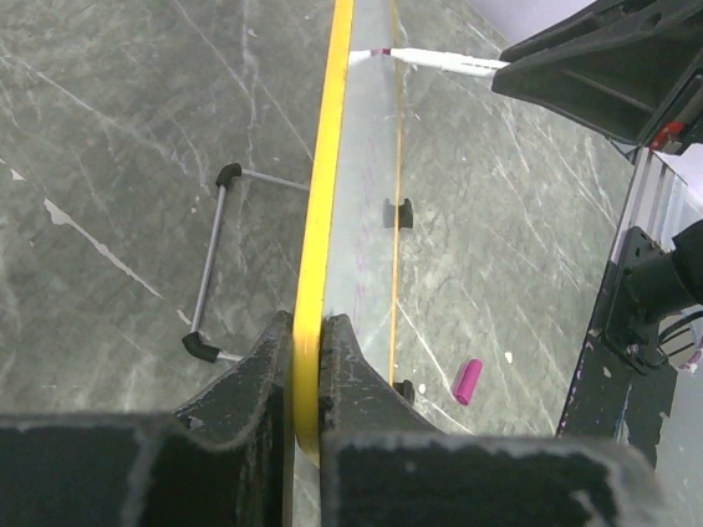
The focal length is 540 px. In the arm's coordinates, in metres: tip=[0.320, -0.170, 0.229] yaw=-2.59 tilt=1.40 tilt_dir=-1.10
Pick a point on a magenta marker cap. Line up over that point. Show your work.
Magenta marker cap: at (472, 369)
Going straight down, the gripper lands at: (315, 324)
Offset right in the picture ~ 0.244 m
Offset up in the picture ~ 0.081 m (measured parallel to the ground, though from here the point appears below the landing spot)
Picture right, in the arm's axes = (cos(yaw), sin(yaw)) = (cos(-2.59), sin(-2.59)) = (-0.852, -0.524)
Picture up, in the arm's axes = (-sin(yaw), cos(yaw)) = (0.524, -0.852)
Move = offset right * picture right + offset up * picture up = 0.244 * (-0.852, -0.524) + 0.081 * (0.524, -0.852) = (-0.165, -0.197) m
New position = tip + move = (0.320, -0.170) + (-0.165, -0.197) = (0.155, -0.367) m
Length of the move = sqrt((-0.165)**2 + (-0.197)**2) = 0.257 m
Lined up before the move (within 0.02 m)? 0.257 >= 0.02, so no
